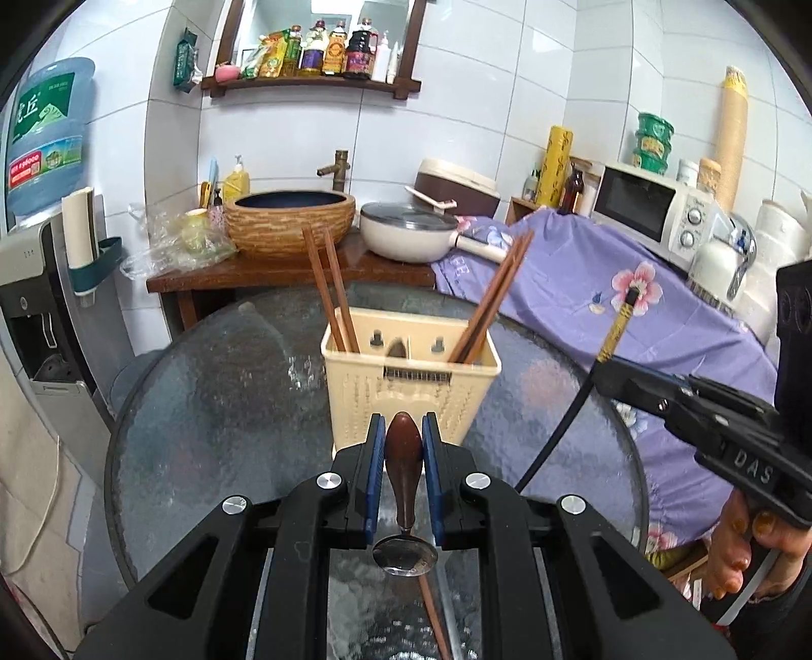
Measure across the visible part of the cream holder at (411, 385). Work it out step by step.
Real span ≈ 13.9 cm
Edges: (327, 379), (500, 371)
Span in pixels = √((500 − 327)² + (379 − 371)²) = 173 px
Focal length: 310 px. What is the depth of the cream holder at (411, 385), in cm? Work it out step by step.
Distance = focal length × real span ÷ span in pixels = 310 × 13.9 ÷ 173 = 24.9 cm
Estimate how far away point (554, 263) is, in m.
0.88
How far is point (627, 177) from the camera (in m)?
0.73
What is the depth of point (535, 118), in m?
1.01
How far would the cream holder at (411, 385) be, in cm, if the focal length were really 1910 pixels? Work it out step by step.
Distance = focal length × real span ÷ span in pixels = 1910 × 13.9 ÷ 173 = 153.5 cm
